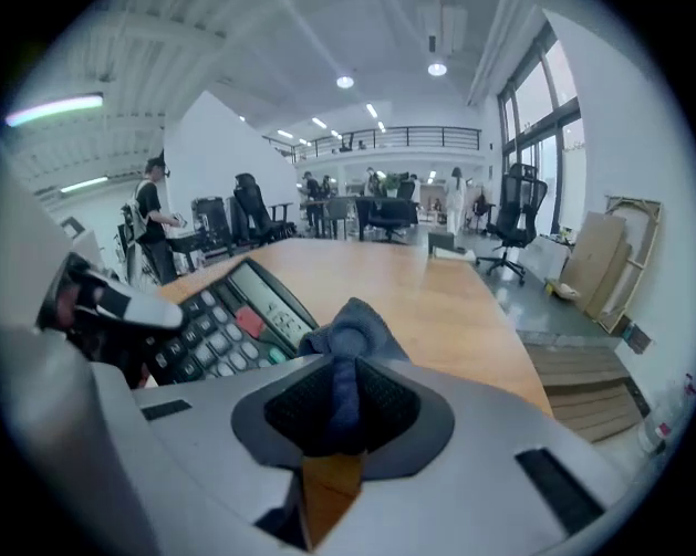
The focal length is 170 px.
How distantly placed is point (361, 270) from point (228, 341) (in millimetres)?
430

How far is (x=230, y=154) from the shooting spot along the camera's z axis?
103.33 inches

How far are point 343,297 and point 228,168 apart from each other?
13.634 ft

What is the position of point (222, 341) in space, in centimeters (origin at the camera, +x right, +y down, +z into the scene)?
(-11.4, 5.8, 12.7)

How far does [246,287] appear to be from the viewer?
15.9 centimetres

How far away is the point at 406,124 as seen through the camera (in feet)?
14.317

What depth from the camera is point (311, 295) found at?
38.2 cm

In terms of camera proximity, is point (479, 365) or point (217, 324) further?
point (479, 365)

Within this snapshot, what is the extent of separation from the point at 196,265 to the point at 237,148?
10.228ft

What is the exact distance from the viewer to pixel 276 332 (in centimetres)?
15.6

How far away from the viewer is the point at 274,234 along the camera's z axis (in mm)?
2132

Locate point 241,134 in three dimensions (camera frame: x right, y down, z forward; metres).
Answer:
(-2.460, -3.327, 2.724)

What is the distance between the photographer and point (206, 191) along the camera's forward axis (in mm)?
2373

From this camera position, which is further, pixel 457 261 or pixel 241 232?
pixel 241 232

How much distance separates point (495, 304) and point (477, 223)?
5.096m

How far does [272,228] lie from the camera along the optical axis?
2017 mm

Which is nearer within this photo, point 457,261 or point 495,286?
point 457,261

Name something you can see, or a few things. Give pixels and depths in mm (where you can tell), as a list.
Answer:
- person [153, 222]
- cloth [345, 360]
- calculator [231, 316]: 141 mm
